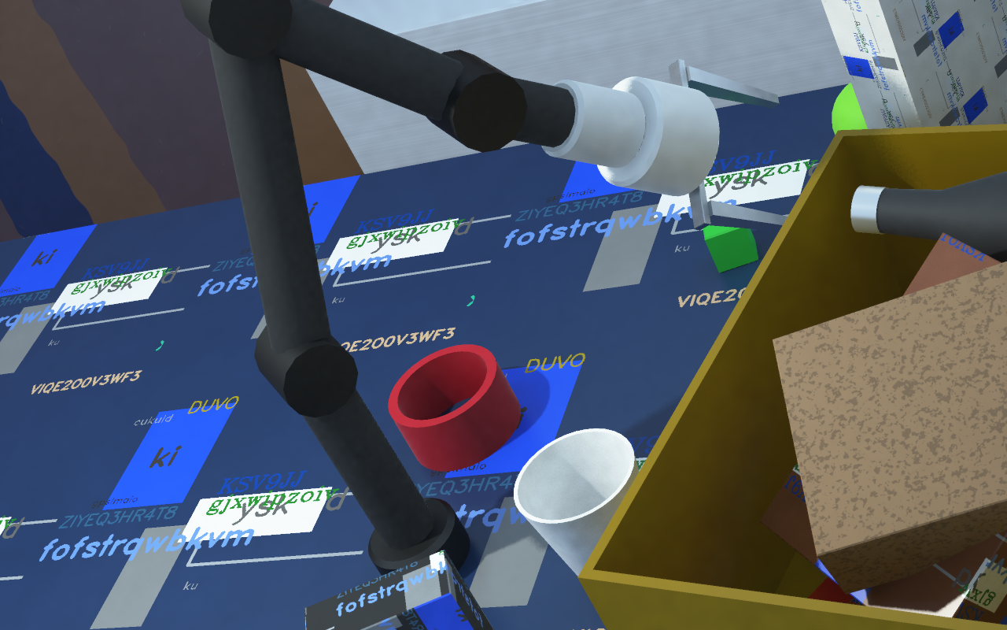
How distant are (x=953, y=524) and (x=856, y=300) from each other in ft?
1.005

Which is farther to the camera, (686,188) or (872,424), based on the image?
(686,188)

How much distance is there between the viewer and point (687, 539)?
1.104 m

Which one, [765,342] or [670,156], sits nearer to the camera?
[765,342]

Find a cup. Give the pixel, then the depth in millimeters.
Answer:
(576, 490), 1290 millimeters

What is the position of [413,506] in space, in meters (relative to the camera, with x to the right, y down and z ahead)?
(-0.064, 0.135, 1.312)

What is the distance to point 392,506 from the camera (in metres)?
1.301

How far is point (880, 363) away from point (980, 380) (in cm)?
5.9

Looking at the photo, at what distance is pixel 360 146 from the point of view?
2.770 m

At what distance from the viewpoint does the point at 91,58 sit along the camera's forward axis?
3.481 meters

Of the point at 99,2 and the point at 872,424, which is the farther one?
the point at 99,2

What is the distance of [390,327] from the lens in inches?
63.74

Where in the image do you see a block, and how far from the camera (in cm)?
(730, 246), 146.6 cm

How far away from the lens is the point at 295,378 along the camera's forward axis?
121.7 cm

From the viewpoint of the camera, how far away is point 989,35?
1268 mm

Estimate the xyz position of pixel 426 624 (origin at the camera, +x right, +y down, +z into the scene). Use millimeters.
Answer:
(-45, 178, 1070)

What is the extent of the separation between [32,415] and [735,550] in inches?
33.32

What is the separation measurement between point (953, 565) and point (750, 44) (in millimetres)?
1522

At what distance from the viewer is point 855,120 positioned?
4.819 ft
